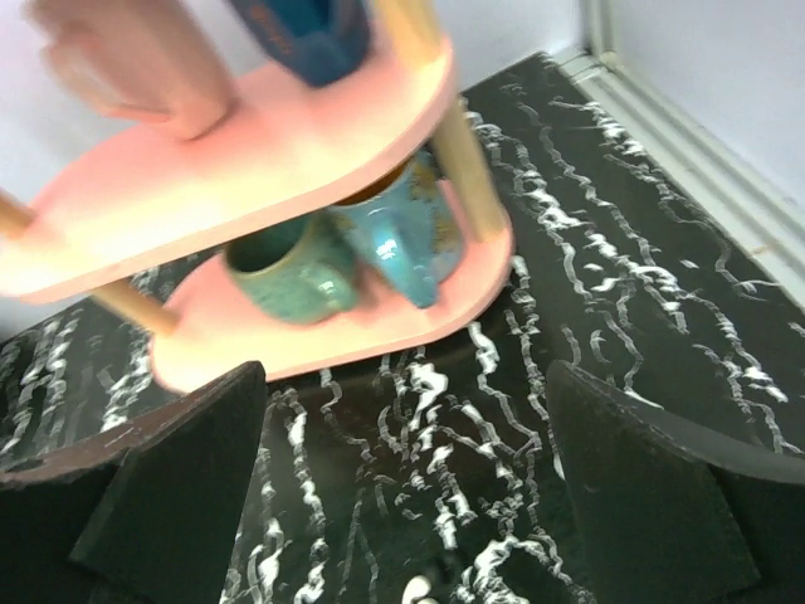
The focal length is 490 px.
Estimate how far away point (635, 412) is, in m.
0.099
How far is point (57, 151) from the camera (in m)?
0.540
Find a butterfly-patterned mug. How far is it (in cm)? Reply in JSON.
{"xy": [398, 223], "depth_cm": 33.5}
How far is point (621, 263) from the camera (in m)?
0.396
